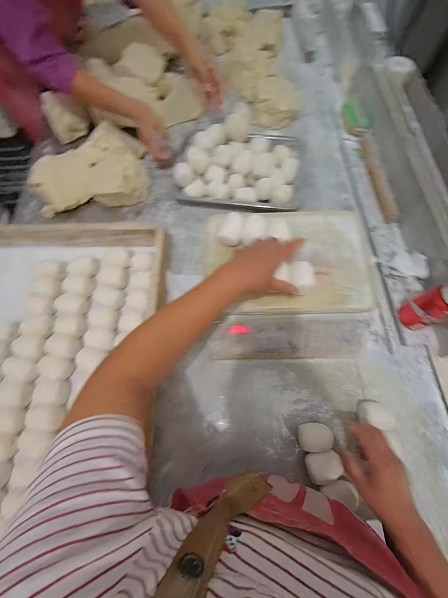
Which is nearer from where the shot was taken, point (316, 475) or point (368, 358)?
point (316, 475)

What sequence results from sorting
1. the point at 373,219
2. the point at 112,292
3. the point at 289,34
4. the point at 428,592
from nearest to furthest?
the point at 428,592
the point at 112,292
the point at 373,219
the point at 289,34

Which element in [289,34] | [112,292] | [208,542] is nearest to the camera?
[208,542]

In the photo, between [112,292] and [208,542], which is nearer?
[208,542]

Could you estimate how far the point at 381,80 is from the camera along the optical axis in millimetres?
715

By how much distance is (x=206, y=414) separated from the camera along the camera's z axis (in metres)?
0.487

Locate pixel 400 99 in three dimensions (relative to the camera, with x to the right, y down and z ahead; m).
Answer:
(0.463, -0.511, 0.673)

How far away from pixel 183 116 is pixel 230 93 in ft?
0.616

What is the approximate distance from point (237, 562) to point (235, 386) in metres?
0.314

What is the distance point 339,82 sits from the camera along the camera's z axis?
878 mm

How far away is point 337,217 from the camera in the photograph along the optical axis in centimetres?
54.7

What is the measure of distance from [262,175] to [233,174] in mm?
78

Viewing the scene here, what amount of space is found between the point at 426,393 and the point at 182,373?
51.5 centimetres

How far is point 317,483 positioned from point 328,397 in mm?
157

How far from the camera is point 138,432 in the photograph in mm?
238

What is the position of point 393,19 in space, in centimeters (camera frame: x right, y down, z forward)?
(97.3, -156.6, 151.4)

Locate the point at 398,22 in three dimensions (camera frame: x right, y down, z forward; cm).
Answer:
(100.5, -155.7, 151.8)

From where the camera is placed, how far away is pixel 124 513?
0.181 metres

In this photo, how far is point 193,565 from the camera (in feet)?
0.563

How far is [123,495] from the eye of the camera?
0.625ft

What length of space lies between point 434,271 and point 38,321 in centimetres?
88.4

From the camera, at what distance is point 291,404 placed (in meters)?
0.482

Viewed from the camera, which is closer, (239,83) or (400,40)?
(239,83)
